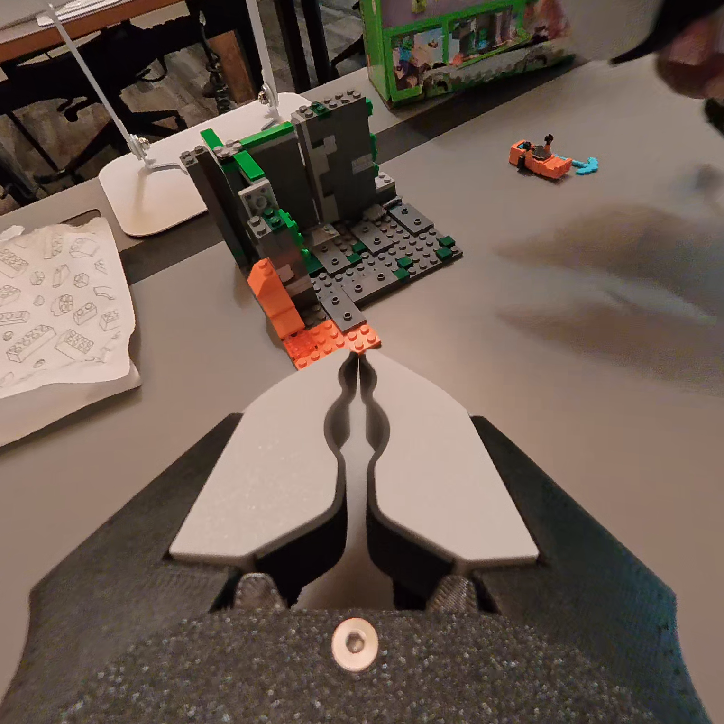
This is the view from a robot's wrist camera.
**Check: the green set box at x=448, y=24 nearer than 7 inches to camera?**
no

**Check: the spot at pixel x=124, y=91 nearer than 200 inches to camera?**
yes

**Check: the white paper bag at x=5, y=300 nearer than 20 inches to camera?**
yes

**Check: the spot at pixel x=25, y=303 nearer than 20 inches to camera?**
yes

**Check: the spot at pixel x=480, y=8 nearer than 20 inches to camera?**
yes

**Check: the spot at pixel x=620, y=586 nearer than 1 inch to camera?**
no

